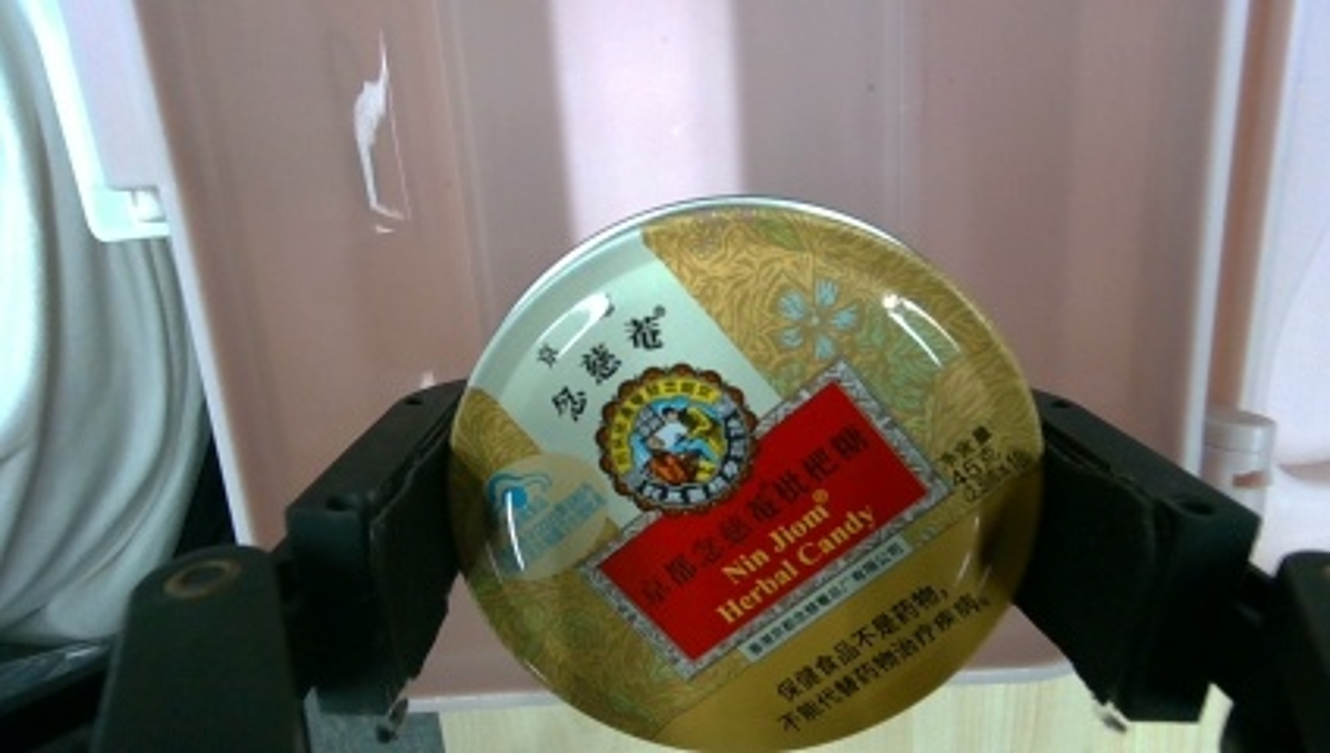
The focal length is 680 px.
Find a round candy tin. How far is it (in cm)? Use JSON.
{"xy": [744, 472], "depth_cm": 7.0}
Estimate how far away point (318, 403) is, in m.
0.240
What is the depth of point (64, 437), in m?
0.254
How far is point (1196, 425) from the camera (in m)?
0.237
